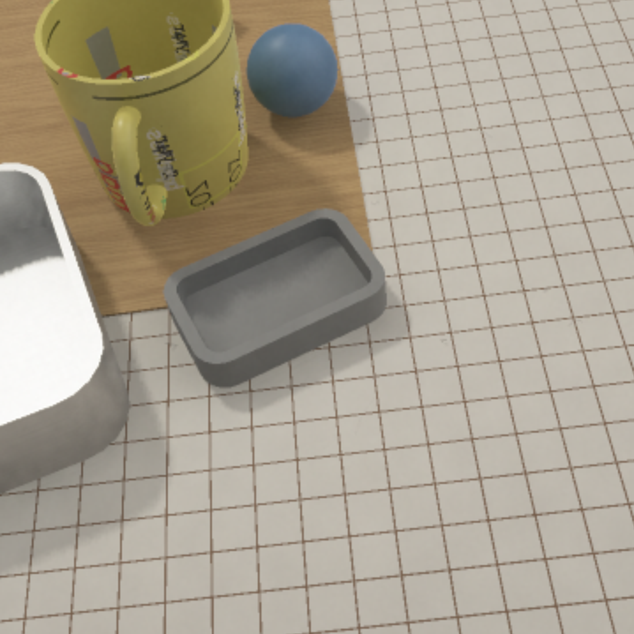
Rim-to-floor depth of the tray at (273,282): 12 millimetres
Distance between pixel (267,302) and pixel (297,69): 121 millimetres
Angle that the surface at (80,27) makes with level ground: 88 degrees
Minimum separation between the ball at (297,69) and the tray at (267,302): 69 millimetres
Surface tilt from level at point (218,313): 0 degrees
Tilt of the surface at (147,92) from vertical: 1 degree
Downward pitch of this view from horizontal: 53 degrees
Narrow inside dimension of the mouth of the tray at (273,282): 45 millimetres
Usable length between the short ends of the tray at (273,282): 77 millimetres
